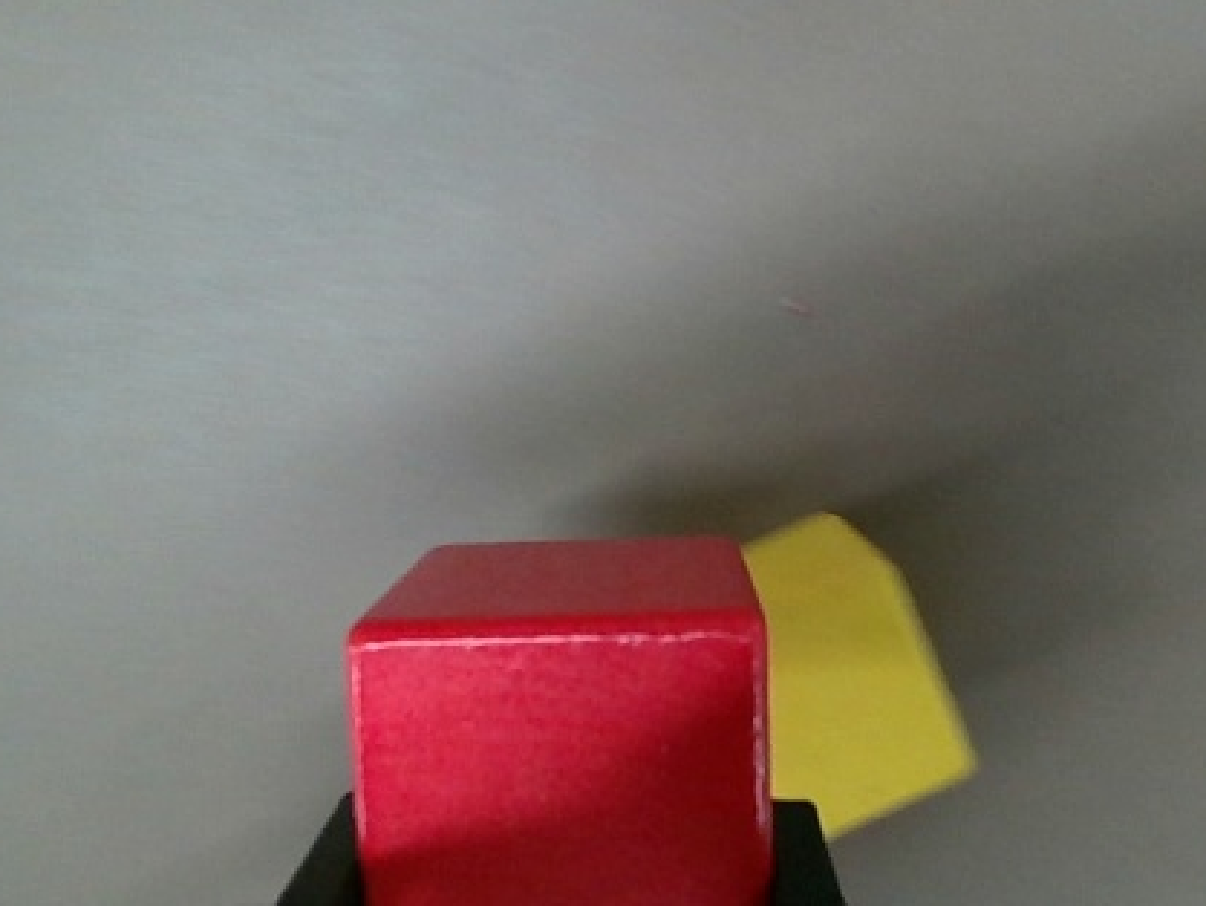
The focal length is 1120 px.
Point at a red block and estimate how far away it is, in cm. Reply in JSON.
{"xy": [558, 696], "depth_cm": 13.3}
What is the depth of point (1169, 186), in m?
0.27
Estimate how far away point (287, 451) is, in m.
0.26
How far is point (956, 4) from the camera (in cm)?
25.8
